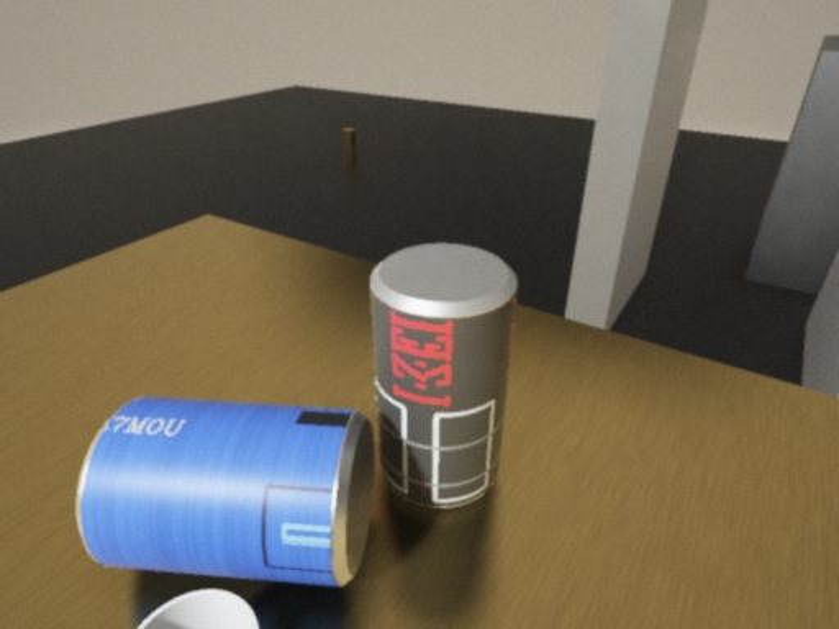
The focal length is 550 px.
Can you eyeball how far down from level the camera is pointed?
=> Approx. 31°.
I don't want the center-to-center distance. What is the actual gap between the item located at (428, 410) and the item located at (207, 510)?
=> Approx. 0.006 metres.
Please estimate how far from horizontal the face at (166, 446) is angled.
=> Approx. 19°.
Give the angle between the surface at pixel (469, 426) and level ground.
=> Approx. 90°.
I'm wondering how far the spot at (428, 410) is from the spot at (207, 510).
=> Approx. 0.098 metres.
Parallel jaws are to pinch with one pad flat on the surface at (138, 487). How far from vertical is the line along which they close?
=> Approx. 45°.
